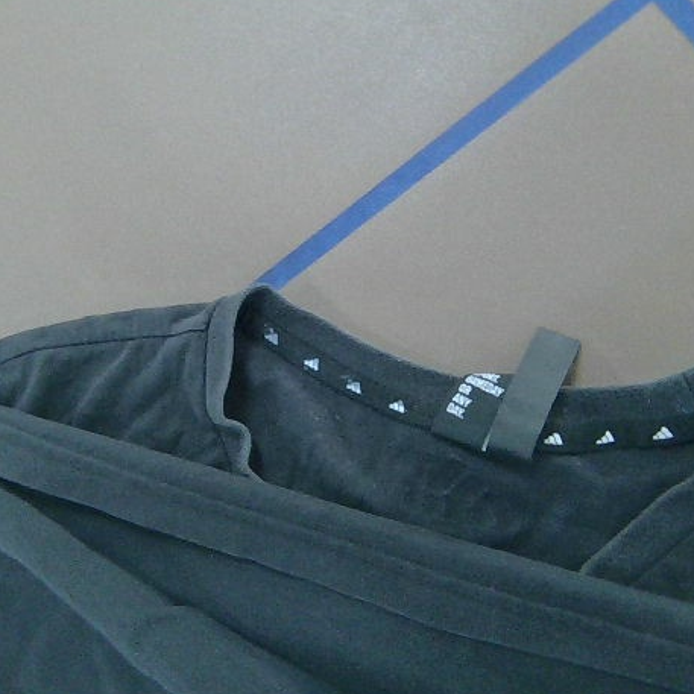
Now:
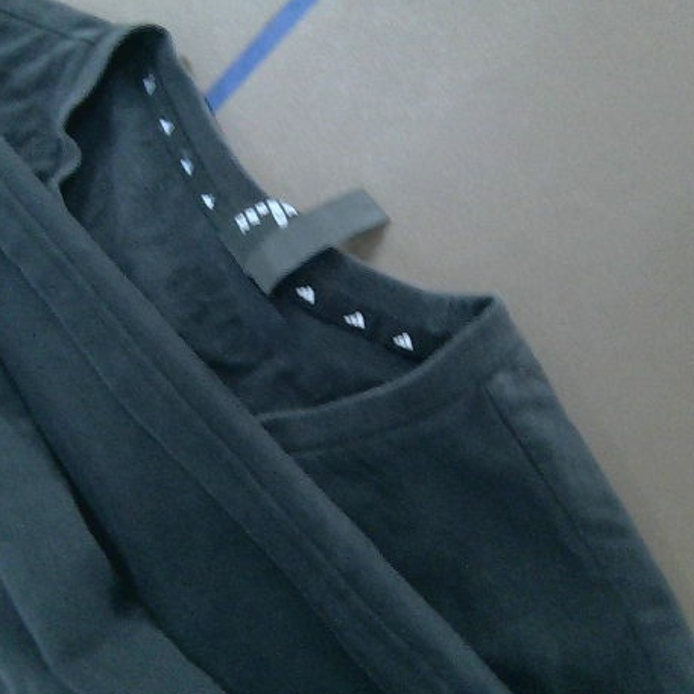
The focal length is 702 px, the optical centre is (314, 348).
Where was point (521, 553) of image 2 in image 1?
out of view
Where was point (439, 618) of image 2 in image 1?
out of view
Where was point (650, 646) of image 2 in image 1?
out of view
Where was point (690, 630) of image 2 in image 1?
out of view
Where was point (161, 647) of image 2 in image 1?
out of view
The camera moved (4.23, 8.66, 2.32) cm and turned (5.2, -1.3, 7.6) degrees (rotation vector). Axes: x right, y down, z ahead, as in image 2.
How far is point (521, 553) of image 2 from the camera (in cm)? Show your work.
In image 1: out of view, so can't triangulate
Depth ≈ 21.1 cm
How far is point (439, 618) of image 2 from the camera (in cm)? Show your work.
In image 1: out of view, so can't triangulate
Depth ≈ 21.3 cm
